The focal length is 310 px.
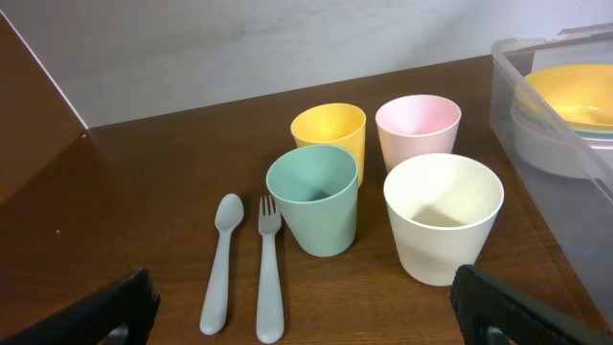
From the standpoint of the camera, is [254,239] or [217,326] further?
[254,239]

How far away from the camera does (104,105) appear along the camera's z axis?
2.158 feet

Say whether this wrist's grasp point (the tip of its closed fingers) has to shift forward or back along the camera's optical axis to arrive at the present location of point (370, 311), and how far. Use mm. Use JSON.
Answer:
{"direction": "forward", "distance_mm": 149}

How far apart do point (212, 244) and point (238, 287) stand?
6.9 cm

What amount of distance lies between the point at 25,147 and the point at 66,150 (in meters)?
0.068

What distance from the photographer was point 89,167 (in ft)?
1.781

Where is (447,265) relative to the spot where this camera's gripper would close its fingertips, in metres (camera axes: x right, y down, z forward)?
(0.100, 0.032, 0.124)

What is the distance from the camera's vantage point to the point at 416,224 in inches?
7.76

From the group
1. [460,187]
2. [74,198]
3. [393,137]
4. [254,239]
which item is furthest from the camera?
[74,198]

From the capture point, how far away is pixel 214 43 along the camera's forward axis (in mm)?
574

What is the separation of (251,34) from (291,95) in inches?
5.13

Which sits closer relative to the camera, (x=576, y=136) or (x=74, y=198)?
(x=576, y=136)

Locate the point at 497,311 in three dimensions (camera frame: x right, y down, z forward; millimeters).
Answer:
(46, 33, 74)

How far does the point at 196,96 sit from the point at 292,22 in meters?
0.245

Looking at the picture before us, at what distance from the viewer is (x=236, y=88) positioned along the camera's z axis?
624 millimetres

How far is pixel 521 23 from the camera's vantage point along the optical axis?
1.739 feet

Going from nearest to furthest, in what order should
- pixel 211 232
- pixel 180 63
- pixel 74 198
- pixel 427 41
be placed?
pixel 211 232
pixel 74 198
pixel 427 41
pixel 180 63

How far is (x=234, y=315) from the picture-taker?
0.266 meters

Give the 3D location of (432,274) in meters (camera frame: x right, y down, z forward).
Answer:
(0.095, 0.077, 0.235)

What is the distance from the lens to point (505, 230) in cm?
27.5

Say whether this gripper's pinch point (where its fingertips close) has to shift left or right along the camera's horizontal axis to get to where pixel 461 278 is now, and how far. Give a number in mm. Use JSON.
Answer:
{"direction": "right", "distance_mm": 46}

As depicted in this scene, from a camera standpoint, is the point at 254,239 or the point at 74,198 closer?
the point at 254,239

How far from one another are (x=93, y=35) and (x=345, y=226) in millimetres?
610

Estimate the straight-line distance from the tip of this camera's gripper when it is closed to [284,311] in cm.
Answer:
18.4

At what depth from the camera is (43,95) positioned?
0.606m

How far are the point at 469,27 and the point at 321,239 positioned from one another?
492 mm

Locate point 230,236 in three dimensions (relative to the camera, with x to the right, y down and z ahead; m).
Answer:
(-0.083, 0.067, 0.334)
